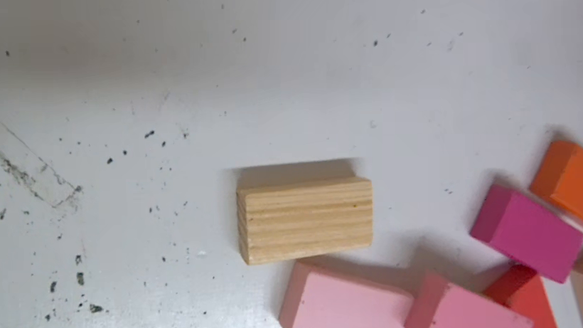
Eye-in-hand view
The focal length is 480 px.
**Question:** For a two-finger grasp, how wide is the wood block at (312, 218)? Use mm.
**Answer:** 30 millimeters

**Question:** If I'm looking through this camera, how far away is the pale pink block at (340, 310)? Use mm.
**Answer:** The camera is 217 millimeters from the pale pink block at (340, 310).

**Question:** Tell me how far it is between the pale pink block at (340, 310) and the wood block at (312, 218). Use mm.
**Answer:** Straight line: 45 millimeters.

